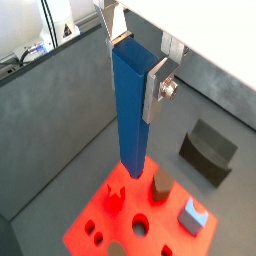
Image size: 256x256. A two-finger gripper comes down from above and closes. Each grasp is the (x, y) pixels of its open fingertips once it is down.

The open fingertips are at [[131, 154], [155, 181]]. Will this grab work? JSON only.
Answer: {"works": false, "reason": "finger_hits_object"}

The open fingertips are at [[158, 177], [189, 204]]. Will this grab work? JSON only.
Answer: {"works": false, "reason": "finger_hits_object"}

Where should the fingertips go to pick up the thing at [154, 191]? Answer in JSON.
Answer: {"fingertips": [[146, 180], [174, 199]]}

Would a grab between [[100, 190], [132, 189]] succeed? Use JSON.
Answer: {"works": true}

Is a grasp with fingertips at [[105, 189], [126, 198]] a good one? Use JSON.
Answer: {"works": true}

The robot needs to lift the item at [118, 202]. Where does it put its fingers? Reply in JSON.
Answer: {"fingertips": [[103, 198], [129, 193]]}

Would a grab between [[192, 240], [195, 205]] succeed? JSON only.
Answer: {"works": true}

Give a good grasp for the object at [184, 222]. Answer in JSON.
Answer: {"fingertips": [[185, 230], [194, 206]]}

